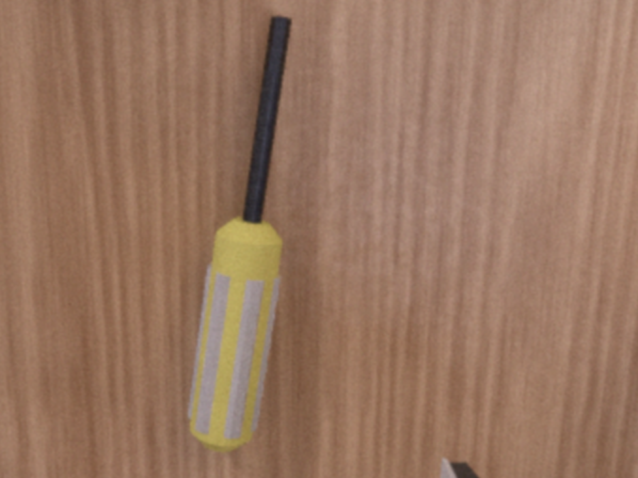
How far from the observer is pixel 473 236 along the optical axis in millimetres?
149

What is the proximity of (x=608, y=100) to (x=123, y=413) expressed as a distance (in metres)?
0.119

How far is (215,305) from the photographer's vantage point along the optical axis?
0.445ft

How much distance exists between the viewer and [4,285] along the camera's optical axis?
14.5 centimetres

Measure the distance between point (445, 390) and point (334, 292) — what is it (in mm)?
33

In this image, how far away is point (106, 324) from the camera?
5.83 inches

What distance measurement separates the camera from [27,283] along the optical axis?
14.5 cm

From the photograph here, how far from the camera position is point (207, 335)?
137 mm

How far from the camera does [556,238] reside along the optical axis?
0.493ft

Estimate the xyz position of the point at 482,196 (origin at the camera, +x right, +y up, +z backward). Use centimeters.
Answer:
(3.3, 0.9, -14.8)

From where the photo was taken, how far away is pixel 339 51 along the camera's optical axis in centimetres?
14.0

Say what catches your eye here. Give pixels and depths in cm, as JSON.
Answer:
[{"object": "screwdriver", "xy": [241, 288], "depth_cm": 13.4}]

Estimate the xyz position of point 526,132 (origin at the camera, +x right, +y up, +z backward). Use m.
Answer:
(0.041, 0.021, -0.146)
